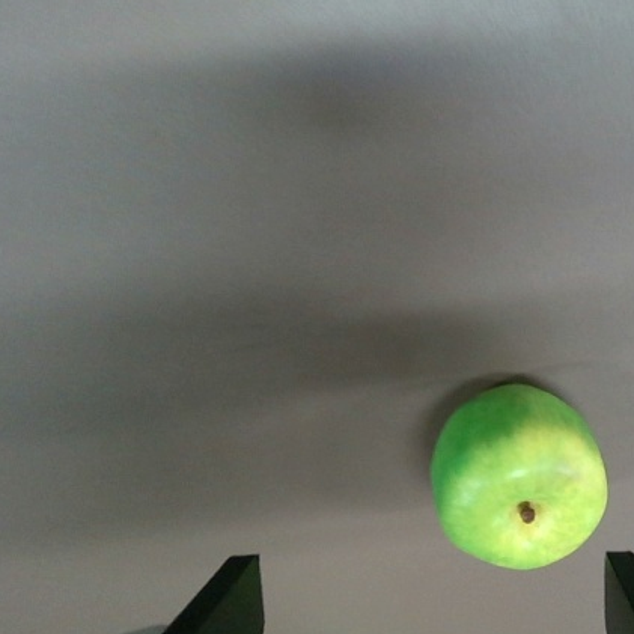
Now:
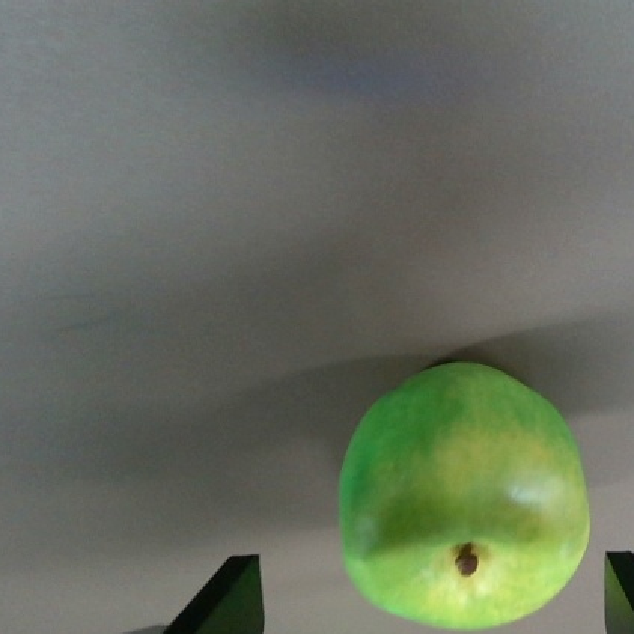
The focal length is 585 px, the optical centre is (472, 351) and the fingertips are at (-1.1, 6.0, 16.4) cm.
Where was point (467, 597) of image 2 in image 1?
[526, 539]
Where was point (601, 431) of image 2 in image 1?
[615, 436]
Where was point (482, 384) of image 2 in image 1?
[537, 397]
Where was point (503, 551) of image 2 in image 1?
[553, 506]
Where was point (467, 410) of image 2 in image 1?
[531, 411]
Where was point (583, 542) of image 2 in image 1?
[603, 507]
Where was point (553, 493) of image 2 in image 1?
[587, 467]
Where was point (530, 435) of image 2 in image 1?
[572, 429]
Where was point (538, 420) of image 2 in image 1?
[575, 421]
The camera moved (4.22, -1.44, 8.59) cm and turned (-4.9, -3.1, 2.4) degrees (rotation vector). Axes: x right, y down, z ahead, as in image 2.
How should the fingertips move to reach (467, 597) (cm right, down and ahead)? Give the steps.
Match in image 1: (526, 539)
Lens distortion: small
Without the rotation = (526, 539) rotated by (4.9, 3.1, -2.4) degrees = (563, 483)
Disparity in y = 483 - 597 = -114 px
Pixels from centre = 483 - 351 = 132 px
Depth = (focal length × move down - pixels from centre × move ahead) / disparity = (585 × (-1.44) - 132 × 8.59) / (-114) = (-842.4 - 1133.88) / (-114) = -1976.28 / (-114) = 17.3 cm
Right of the camera = (x - centre x) × depth / focal length = (467 - 472) × 17.3 / 585 = -0.1 cm
Down from the camera = (y - centre y) × depth / focal length = (597 - 351) × 17.3 / 585 = 7.3 cm
Offset = (right, down, depth) - fingertips = (-0.1, 7.3, 17.3) - (-1.1, 6.0, 16.4) = (1.0, 1.3, 0.9) cm
Between the fingers? maybe
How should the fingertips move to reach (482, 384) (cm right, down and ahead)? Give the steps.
Match in image 1: (537, 397)
Lens distortion: small
Without the rotation = (537, 397) rotated by (4.9, 3.1, -2.4) degrees = (570, 344)
Disparity in x = 570 - 482 = 88 px
Pixels from centre = 570 - 472 = 98 px
Depth = (focal length × move right - pixels from centre × move ahead) / disparity = (585 × 4.22 - 98 × 8.59) / 88 = (2468.7 - 841.82) / 88 = 1626.88 / 88 = 18.5 cm
Right of the camera = (x - centre x) × depth / focal length = (482 - 472) × 18.5 / 585 = 0.3 cm
Down from the camera = (y - centre y) × depth / focal length = (384 - 351) × 18.5 / 585 = 1.0 cm
Offset = (right, down, depth) - fingertips = (0.3, 1.0, 18.5) - (-1.1, 6.0, 16.4) = (1.4, -5.0, 2.1) cm
Between the fingers? no
